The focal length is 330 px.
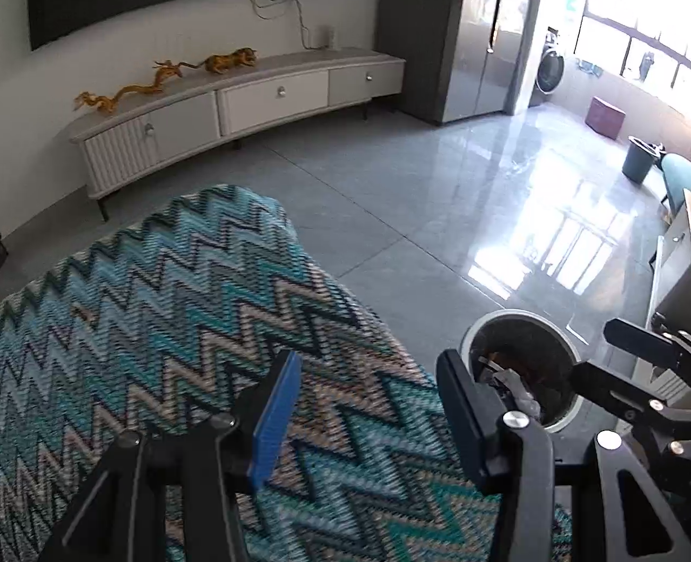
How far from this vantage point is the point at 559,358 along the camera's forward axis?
0.528 m

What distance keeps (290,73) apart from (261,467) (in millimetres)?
1628

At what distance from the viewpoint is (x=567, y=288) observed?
0.970 meters

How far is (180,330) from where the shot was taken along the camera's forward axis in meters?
0.281

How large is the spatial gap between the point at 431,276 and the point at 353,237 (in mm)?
291

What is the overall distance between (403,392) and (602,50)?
13.880ft

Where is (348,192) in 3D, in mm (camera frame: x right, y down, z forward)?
(8, -348, 1275)

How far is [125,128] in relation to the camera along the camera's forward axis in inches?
38.21

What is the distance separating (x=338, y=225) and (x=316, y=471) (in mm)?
983

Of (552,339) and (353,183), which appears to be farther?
(353,183)

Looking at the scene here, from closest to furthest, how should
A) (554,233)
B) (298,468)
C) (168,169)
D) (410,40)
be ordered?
(298,468)
(554,233)
(168,169)
(410,40)

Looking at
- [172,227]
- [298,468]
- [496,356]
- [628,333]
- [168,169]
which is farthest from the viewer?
[168,169]

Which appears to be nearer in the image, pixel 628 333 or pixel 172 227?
pixel 628 333

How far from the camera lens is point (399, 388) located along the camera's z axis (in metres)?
0.251

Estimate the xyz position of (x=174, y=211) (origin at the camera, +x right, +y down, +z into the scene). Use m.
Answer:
(-0.224, -0.088, 0.385)

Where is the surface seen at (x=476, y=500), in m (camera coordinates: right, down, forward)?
(0.091, 0.160, 0.188)

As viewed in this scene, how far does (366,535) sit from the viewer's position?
175 mm

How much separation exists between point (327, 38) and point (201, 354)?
1983 mm

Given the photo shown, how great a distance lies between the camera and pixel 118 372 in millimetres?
245

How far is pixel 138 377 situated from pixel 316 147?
1495 millimetres

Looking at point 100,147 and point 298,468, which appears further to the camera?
point 100,147

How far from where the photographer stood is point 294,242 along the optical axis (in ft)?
1.206

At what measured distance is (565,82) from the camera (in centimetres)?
263.7
